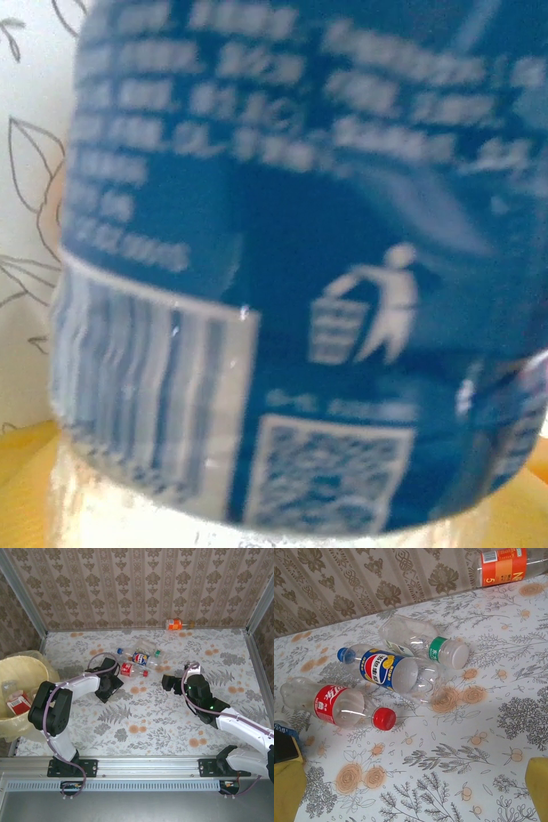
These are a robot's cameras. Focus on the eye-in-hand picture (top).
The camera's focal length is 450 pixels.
- What depth does the camera see the surface at 55,101 at, in mm? No need to be exact. Reply in plain English.
- From the viewpoint of this photo, the surface at 55,101 is 75mm away.
- How far is the surface at 29,202 from where the picture was taken, in mm? No need to be exact. Reply in plain English.
- In camera coordinates, the surface at 29,202 has a depth of 77mm.
- what is distance of the surface at 21,140 to the camera
Measure in mm. No need to be exact. Reply in plain English.
- From the lens, the surface at 21,140 is about 75mm away.
- At what distance from the camera does the surface at 12,438 appear, in mm? No need to be exact. Reply in plain English.
- The distance between the lens and the surface at 12,438 is 77mm.
- Taking depth into account, what's the distance between the surface at 21,140 and the surface at 12,438, in mm? No need to be exact. Reply in plain English.
- Going straight from the surface at 21,140 to the surface at 12,438 covers 53mm.
- Depth reading at the surface at 21,523, in mm? No need to be exact. Reply in plain English.
- Relative to the camera, the surface at 21,523 sits at a depth of 65mm.
- What's the range from the camera to the surface at 4,226, in mm? No need to be exact. Reply in plain English.
- The surface at 4,226 is at a depth of 77mm.
- What's the spatial distance between the surface at 55,101 and the surface at 21,523, in mm? No need to be exact. Reply in plain English.
- The 3D distance between the surface at 55,101 and the surface at 21,523 comes to 69mm.
